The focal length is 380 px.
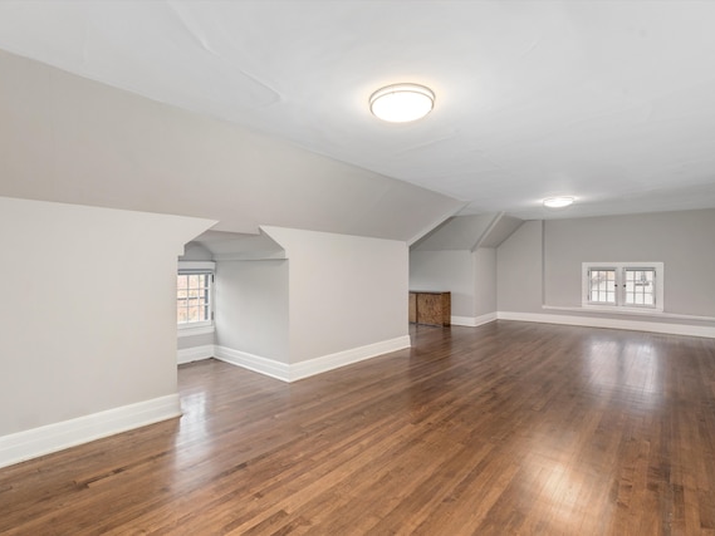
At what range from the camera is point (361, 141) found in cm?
315

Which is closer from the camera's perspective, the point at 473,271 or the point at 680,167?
the point at 680,167

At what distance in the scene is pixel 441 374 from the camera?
4762 millimetres

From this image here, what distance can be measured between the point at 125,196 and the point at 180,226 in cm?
57

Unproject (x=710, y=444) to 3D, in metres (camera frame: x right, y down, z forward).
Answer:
(2.65, 1.33, 2.93)

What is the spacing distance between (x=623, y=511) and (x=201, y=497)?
237cm

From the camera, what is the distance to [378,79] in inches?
83.8

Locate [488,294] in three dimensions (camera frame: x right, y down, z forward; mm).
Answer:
(3057, 620, 9043)

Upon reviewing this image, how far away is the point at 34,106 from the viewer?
215 centimetres

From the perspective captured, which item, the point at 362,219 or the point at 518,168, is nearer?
the point at 518,168

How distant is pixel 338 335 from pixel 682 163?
4232mm

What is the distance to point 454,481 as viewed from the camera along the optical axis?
2.41m

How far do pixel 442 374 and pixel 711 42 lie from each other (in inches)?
151

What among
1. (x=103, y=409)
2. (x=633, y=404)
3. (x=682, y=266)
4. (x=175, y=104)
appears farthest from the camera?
(x=682, y=266)

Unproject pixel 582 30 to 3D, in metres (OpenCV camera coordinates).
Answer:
(1.00, -1.06, 1.72)

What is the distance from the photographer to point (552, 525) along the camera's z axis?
2004 millimetres

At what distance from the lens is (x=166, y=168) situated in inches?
115

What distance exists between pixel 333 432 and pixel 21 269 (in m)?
2.58

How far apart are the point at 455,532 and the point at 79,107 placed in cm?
317

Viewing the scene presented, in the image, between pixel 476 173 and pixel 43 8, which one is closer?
pixel 43 8

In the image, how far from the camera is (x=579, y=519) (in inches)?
81.0

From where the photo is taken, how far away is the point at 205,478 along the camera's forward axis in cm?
241

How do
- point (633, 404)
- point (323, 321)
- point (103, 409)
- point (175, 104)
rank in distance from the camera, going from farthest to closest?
point (323, 321) > point (633, 404) > point (103, 409) > point (175, 104)
